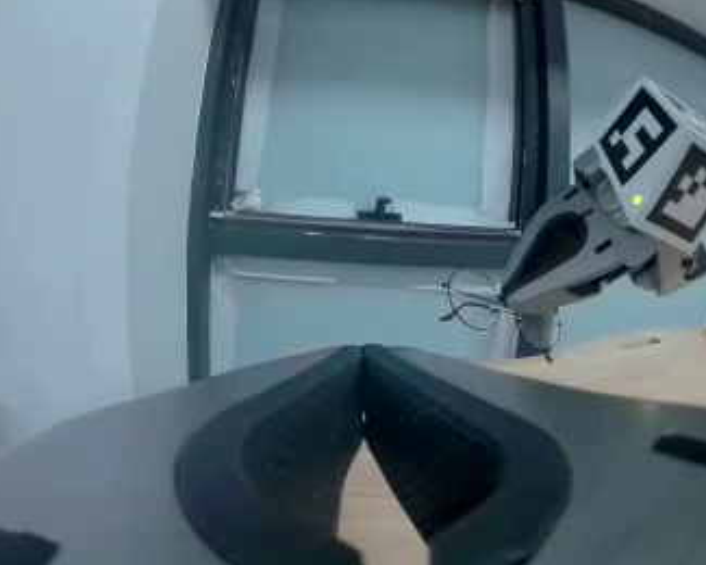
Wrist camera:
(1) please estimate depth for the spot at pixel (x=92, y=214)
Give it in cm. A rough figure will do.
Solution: 47 cm
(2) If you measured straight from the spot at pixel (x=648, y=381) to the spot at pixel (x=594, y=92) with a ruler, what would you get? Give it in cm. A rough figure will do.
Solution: 90 cm
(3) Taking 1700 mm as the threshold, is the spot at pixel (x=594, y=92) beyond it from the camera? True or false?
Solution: False
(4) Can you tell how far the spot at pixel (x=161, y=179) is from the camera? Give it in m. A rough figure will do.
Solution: 0.56 m
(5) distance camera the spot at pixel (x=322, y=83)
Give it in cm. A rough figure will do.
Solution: 75 cm
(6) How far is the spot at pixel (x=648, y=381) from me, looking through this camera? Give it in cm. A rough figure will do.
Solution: 42 cm
